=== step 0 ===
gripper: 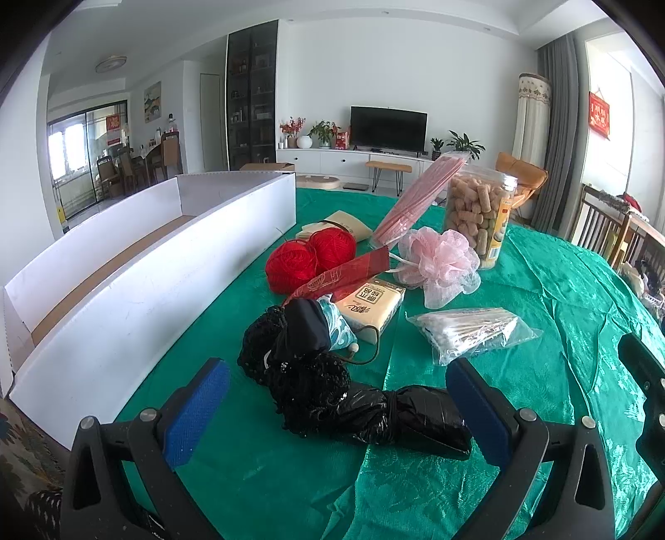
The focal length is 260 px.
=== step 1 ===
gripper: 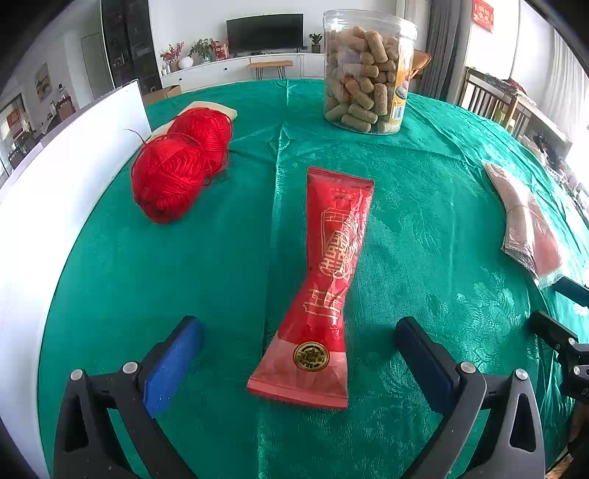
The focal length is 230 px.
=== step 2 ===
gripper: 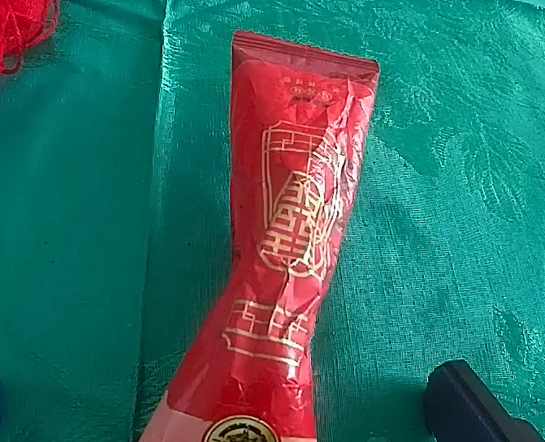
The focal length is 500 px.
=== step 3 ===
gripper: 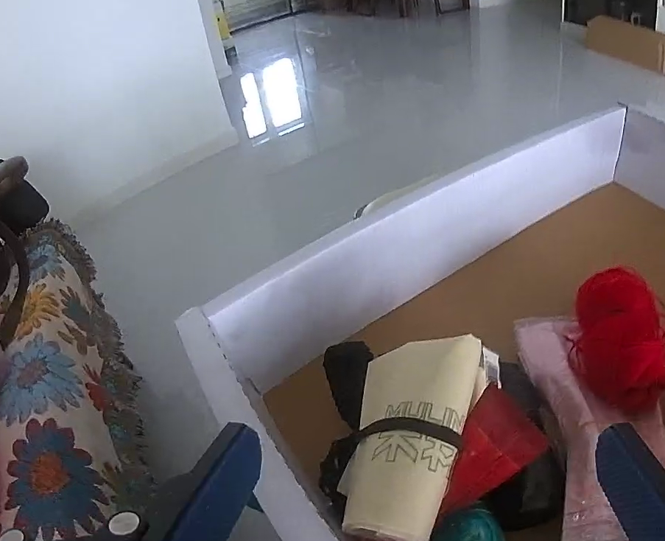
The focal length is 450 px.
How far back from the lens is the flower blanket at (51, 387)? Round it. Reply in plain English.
From where the picture was taken, the flower blanket at (51, 387) is about 60 cm away.

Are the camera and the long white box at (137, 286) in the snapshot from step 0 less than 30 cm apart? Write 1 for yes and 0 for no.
1

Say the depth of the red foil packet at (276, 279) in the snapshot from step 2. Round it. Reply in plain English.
Measured from the camera, the red foil packet at (276, 279) in the snapshot from step 2 is 9 cm away.

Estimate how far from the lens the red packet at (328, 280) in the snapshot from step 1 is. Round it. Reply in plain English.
From the lens, the red packet at (328, 280) in the snapshot from step 1 is about 9 cm away.

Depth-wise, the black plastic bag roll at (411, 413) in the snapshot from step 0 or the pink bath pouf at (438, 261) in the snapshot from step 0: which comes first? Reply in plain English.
The nearer to the camera, of the black plastic bag roll at (411, 413) in the snapshot from step 0 and the pink bath pouf at (438, 261) in the snapshot from step 0, is the black plastic bag roll.

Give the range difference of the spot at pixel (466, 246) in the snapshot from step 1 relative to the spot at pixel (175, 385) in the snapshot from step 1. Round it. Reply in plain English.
With the spot at pixel (175, 385) in the snapshot from step 1 set to zero depth, the spot at pixel (466, 246) in the snapshot from step 1 sits at 7 cm.

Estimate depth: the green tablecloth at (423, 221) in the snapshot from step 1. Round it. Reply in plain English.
The picture puts the green tablecloth at (423, 221) in the snapshot from step 1 at a depth of 15 cm.

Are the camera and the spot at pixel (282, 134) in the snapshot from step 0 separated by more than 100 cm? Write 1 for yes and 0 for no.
1

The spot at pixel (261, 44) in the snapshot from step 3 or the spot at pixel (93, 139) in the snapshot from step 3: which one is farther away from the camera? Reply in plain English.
Of the two, the spot at pixel (261, 44) in the snapshot from step 3 and the spot at pixel (93, 139) in the snapshot from step 3, the farther is the spot at pixel (261, 44) in the snapshot from step 3.

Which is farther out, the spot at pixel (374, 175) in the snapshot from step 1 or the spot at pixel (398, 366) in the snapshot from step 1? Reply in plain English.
Depth comparison of the spot at pixel (374, 175) in the snapshot from step 1 and the spot at pixel (398, 366) in the snapshot from step 1: the farther is the spot at pixel (374, 175) in the snapshot from step 1.

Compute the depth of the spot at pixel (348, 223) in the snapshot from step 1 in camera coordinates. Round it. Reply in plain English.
The scene depth at the spot at pixel (348, 223) in the snapshot from step 1 is 11 cm.

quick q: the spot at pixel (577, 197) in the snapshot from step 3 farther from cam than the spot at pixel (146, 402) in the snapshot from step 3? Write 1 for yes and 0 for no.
0

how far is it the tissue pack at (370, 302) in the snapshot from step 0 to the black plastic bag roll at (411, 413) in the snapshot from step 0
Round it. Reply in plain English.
The actual distance between the tissue pack at (370, 302) in the snapshot from step 0 and the black plastic bag roll at (411, 413) in the snapshot from step 0 is close to 12 cm.

